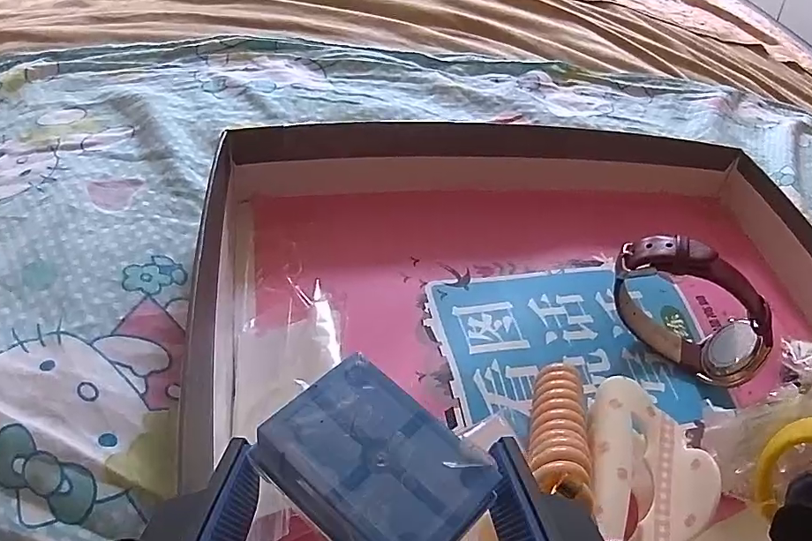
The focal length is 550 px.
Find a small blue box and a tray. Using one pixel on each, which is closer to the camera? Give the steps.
Small blue box: pixel (379, 469), depth: about 9.8 cm
Tray: pixel (477, 142), depth: about 24.8 cm
Depths: 9.8 < 24.8
Answer: small blue box
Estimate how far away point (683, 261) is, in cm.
16.8
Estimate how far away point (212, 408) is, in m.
0.152
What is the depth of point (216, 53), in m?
0.364
